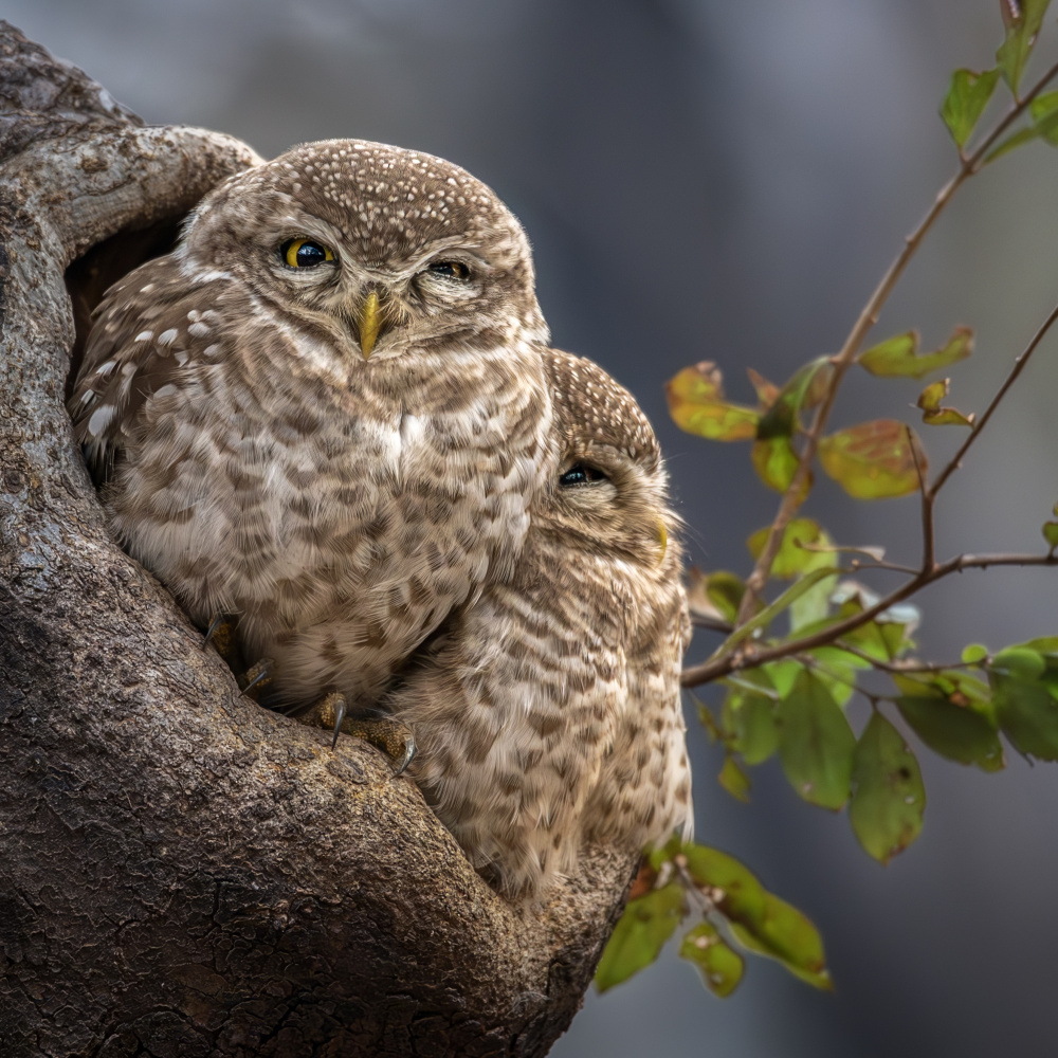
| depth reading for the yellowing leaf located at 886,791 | 0.404 meters. |
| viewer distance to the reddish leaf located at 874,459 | 0.431 meters. |
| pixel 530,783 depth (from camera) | 0.349 meters. |
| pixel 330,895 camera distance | 0.311 meters. |
